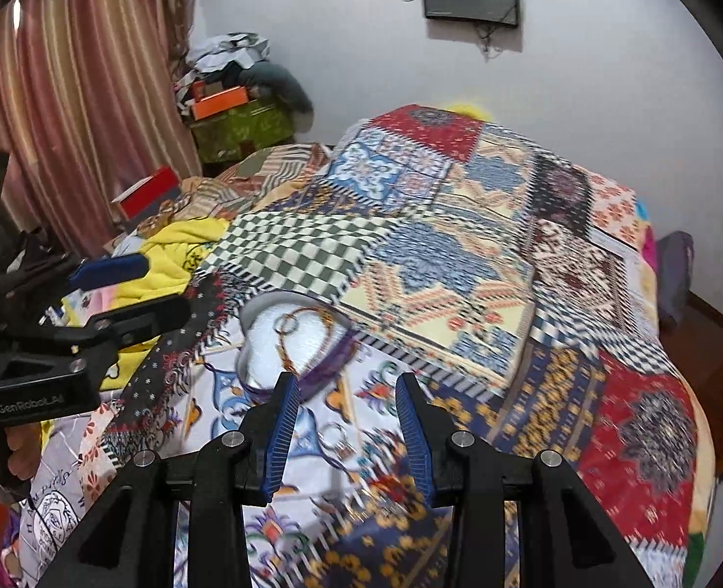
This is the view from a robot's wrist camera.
The surface at <467, 100> is how far from the surface at <562, 120> in meters?

0.441 metres

I'm wondering how far the red box at <145, 194> is from the green box at <241, 126>. Use meters.

0.632 metres

How far from the camera would you say the green box at <241, 126> is in meters?

1.286 metres

Measured from the camera, is the surface at <186, 108> farther than the red box at <145, 194>? (yes/no)

yes

Give me the range from the camera to the surface at <595, 296>. Use meters.

0.374 metres

The surface at <394, 276> to the surface at <186, 108>, how far in meters?

1.711 metres

Is the distance from the camera to the surface at <394, 276> smaller than the distance from the camera to the surface at <562, 120>? (yes/no)

yes

